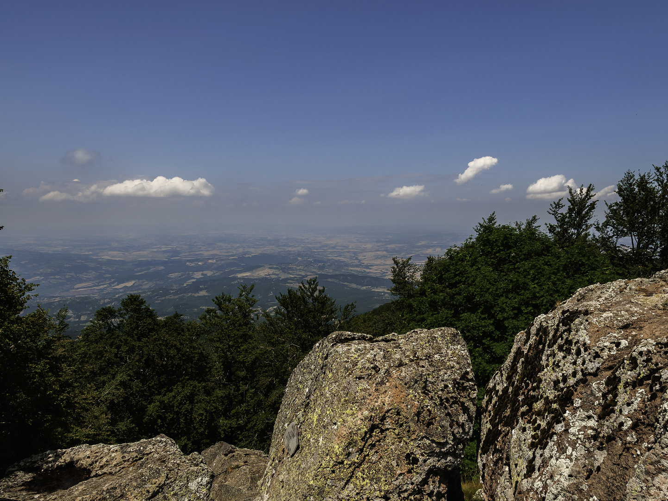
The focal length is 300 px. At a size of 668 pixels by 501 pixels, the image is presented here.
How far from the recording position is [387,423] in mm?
6552

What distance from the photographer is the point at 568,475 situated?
4372 millimetres

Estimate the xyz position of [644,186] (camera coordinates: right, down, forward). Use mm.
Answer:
(27376, -5616, 26660)

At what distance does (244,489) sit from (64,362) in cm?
2097

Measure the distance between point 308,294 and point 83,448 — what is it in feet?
96.0

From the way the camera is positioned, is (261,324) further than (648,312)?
Yes

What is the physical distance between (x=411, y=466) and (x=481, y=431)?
2.15m

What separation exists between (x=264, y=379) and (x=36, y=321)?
20026mm

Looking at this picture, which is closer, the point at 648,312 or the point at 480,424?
the point at 648,312

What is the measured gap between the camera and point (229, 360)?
3094 cm

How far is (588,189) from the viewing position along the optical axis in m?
34.9

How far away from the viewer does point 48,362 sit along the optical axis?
1713 centimetres

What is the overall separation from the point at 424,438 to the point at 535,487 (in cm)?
212

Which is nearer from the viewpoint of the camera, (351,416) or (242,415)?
(351,416)

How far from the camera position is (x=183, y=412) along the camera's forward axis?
2407 cm

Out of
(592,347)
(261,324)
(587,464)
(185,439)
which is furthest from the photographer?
(261,324)

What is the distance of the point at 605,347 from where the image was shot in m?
4.92

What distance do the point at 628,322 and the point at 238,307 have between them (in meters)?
40.1

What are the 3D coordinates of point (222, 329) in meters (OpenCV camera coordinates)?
(-11.96, 8.57, 32.19)

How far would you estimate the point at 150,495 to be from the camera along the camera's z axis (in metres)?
8.79

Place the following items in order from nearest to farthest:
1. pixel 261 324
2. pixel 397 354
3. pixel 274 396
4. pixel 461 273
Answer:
pixel 397 354 → pixel 461 273 → pixel 274 396 → pixel 261 324

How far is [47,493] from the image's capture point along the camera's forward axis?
8.96 m

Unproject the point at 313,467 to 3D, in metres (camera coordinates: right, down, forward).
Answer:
(-0.46, 4.78, 6.58)
